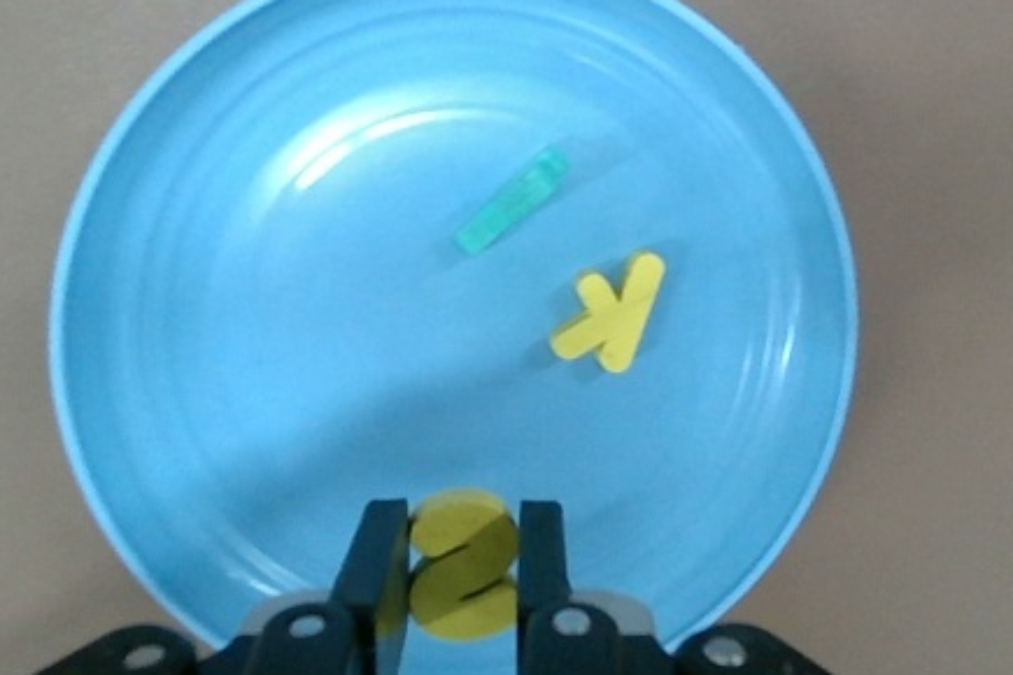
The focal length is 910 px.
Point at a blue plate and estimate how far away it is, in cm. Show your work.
Position in the image: (285, 352)
Endpoints: (54, 294), (853, 290)
Size in the image = sqrt((853 - 54)^2 + (294 - 290)^2) = 799 px
True size: about 19.4 cm
Distance = focal length * true size / size in the image = 910 * 19.4 / 799 = 22.1 cm
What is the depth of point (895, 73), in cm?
24.8
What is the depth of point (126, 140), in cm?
20.9
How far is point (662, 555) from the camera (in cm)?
24.4
